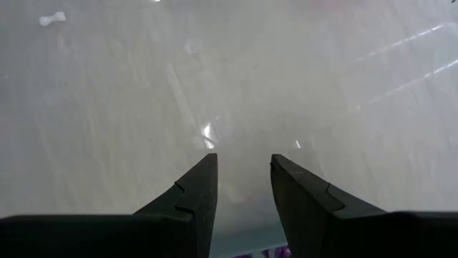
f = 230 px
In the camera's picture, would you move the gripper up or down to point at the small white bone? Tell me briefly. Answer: Head up to aim at the small white bone.
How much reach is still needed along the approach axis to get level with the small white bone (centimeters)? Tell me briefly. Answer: That'd be 15.7 centimeters.
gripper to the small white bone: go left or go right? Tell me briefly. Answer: For the small white bone, it's left.
